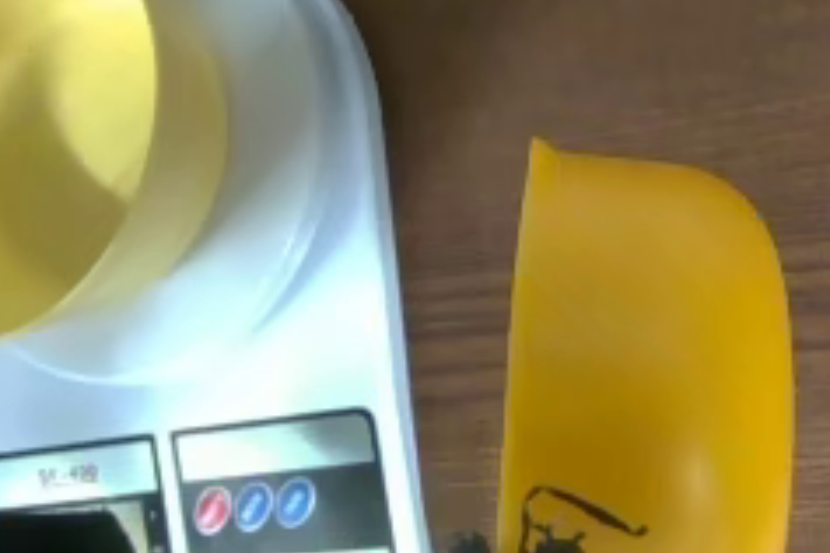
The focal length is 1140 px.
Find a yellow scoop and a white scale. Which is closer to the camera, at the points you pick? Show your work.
Yellow scoop: pixel (653, 390), depth ~ 10.9 cm
White scale: pixel (194, 411), depth ~ 33.4 cm
Compare the depths: 10.9 < 33.4
Closer: yellow scoop
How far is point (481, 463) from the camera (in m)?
0.324
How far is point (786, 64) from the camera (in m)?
0.310
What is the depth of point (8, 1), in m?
0.339
